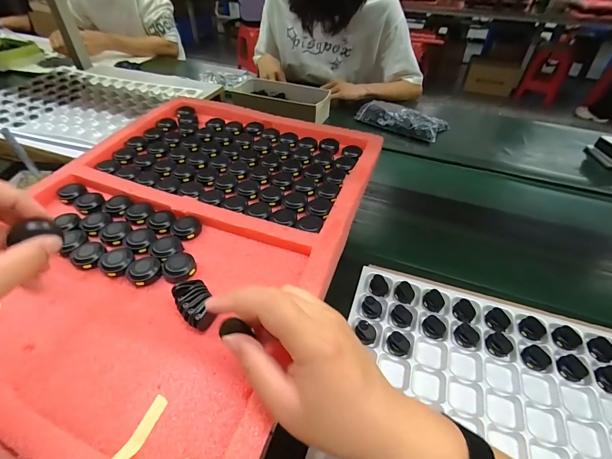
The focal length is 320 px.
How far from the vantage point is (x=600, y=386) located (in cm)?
40.7

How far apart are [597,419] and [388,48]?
1088mm

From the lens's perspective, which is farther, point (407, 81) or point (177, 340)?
point (407, 81)

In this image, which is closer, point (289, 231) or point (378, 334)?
point (289, 231)

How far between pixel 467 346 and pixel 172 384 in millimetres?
392

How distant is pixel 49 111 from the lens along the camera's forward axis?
0.782 metres

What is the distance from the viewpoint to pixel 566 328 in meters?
0.453

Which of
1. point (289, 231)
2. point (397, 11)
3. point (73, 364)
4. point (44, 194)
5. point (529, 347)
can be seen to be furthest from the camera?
point (397, 11)

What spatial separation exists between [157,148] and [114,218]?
139 millimetres

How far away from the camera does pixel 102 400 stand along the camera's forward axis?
23.3cm

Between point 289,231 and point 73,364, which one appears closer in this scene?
point 73,364

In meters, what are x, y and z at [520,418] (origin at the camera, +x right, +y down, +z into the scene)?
(0.259, 0.228, 0.385)

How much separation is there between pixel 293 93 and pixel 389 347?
2.767ft

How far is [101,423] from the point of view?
223mm

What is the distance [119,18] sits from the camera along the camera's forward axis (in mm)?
1339

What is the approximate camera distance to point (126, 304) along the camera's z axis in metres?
0.290

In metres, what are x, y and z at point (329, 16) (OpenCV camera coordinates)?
(0.063, -0.570, 0.856)

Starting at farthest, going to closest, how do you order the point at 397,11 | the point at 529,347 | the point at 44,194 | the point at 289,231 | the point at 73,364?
the point at 397,11 > the point at 529,347 > the point at 44,194 > the point at 289,231 > the point at 73,364

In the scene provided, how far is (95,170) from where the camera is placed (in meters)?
0.400

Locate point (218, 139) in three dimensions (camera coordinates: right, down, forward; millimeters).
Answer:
(-130, -134, 472)

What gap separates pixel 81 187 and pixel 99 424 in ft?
0.916

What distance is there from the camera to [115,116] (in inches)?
29.99

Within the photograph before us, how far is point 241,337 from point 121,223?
230 mm
